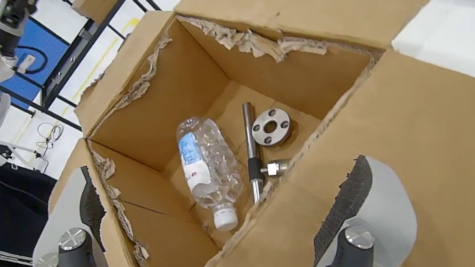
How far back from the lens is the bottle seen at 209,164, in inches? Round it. 14 in
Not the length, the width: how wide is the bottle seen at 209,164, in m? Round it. 0.08 m
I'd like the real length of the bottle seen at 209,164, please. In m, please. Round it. 0.18 m
